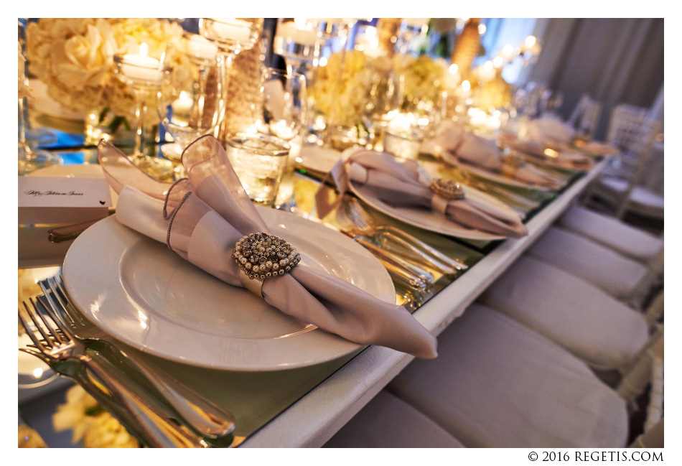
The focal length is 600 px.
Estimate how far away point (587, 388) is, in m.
0.827
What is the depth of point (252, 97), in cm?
79.6
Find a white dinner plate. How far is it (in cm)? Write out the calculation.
Location: (209, 304)
Edges: (66, 284), (393, 301)
Span in pixels = √((393 − 66)² + (301 − 284)²) = 327 px
Real span ≈ 24.9 cm
Distance from the camera = focal length × real span ÷ span in pixels = 600 × 24.9 ÷ 327 = 45.7 cm
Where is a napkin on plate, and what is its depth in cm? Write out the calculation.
Location: (232, 219)
Edges: (97, 150), (433, 357)
Span in pixels = √((433 − 97)² + (357 − 150)²) = 395 px
Real span ≈ 31.5 cm
Distance from the camera = focal length × real span ÷ span in pixels = 600 × 31.5 ÷ 395 = 47.8 cm
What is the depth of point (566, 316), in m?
1.023
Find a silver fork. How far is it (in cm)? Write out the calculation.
Location: (141, 371)
Edges: (39, 283), (232, 440)
Span in pixels = √((232 − 39)² + (440 − 283)²) = 249 px
Real span ≈ 17.2 cm
Distance from the camera = focal length × real span ÷ span in pixels = 600 × 17.2 ÷ 249 = 41.4 cm
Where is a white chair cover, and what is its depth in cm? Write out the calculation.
Location: (512, 388)
Edges: (413, 362), (627, 420)
Span in pixels = √((627 − 413)² + (420 − 362)²) = 222 px
Real span ≈ 28.7 cm
Distance from the camera = focal length × real span ÷ span in pixels = 600 × 28.7 ÷ 222 = 77.6 cm
